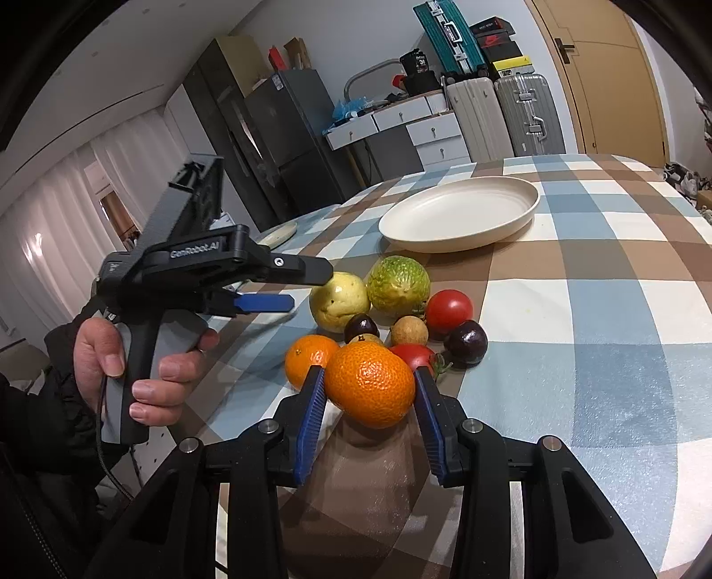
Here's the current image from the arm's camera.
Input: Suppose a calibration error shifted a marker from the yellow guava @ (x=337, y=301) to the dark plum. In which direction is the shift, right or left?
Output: right
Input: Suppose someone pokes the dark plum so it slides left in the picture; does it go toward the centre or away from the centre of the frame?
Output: toward the centre
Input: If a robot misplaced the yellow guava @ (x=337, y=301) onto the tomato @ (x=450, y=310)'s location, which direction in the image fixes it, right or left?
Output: left
